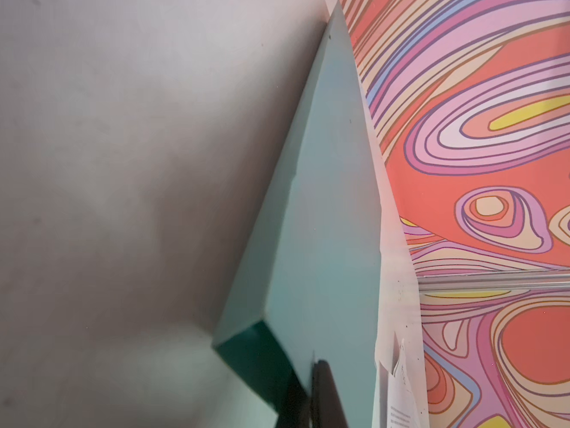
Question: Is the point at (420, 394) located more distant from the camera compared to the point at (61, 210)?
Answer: Yes

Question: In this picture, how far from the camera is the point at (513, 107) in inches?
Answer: 17.0 in

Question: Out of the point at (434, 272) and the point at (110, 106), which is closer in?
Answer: The point at (110, 106)

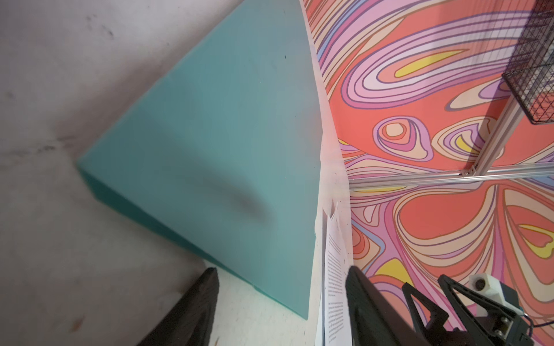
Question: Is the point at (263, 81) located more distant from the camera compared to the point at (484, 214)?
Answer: No

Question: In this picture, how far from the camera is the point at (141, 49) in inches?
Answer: 3.0 in

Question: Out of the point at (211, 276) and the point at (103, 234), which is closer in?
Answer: The point at (103, 234)

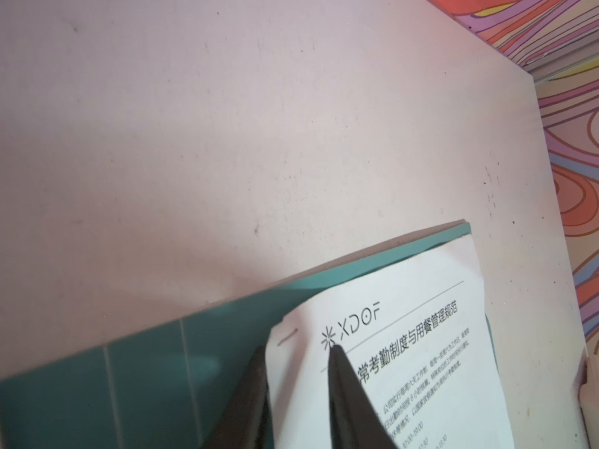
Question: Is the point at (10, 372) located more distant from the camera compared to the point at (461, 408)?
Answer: No

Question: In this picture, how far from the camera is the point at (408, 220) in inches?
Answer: 6.7 in

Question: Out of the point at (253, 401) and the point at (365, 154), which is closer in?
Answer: The point at (253, 401)

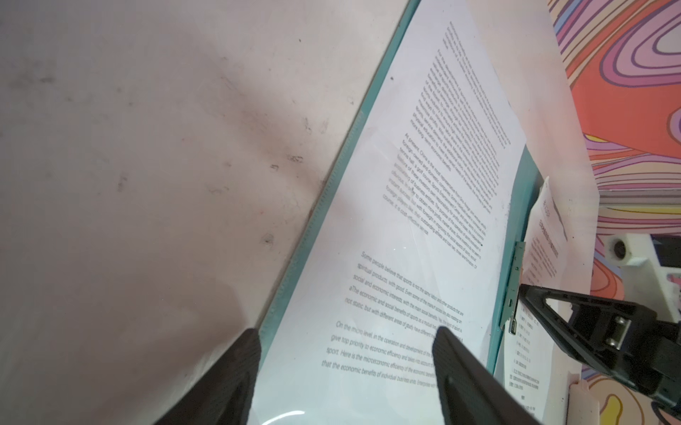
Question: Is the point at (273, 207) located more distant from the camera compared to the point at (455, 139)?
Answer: No

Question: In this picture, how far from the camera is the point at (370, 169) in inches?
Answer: 5.7 in

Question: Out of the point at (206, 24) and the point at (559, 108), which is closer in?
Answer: The point at (206, 24)

